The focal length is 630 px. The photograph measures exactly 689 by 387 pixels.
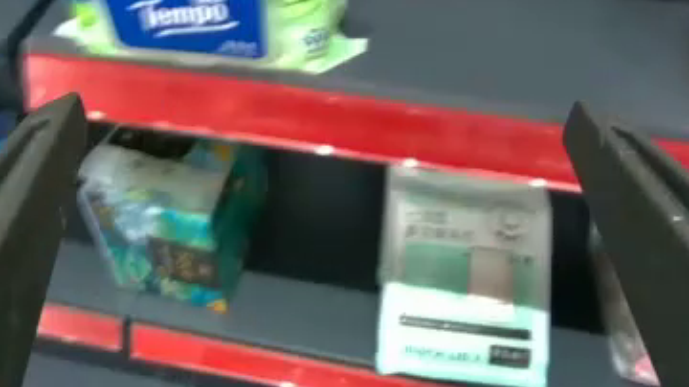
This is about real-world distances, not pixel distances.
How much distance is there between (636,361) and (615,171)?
2.179ft

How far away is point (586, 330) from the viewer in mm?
749

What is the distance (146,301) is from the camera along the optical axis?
691 millimetres

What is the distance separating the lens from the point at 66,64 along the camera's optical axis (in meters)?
0.38

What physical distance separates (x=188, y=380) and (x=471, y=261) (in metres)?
0.57

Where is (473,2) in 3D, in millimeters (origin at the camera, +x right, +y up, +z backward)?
(90, 133, -445)

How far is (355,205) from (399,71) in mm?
442

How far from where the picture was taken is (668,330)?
0.10 metres

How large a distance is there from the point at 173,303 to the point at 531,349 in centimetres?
37.7

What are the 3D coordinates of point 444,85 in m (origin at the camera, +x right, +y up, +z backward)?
(0.060, 0.065, -0.387)

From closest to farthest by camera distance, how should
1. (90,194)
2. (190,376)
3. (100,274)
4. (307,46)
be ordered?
(307,46) → (90,194) → (100,274) → (190,376)

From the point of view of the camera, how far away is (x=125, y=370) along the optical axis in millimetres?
1038

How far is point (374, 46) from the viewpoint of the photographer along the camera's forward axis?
1.328 ft

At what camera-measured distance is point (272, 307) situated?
2.335 ft

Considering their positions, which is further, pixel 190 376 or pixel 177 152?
pixel 190 376

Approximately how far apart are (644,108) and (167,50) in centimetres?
28.5

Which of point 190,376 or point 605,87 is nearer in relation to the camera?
point 605,87

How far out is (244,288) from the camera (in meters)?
0.72

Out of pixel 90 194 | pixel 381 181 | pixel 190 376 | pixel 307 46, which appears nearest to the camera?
pixel 307 46

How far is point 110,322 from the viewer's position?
679 mm

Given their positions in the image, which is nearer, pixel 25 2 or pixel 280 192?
pixel 25 2

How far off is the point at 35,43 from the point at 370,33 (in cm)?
21.6

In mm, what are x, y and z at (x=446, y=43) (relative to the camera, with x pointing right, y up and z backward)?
(66, 98, -414)
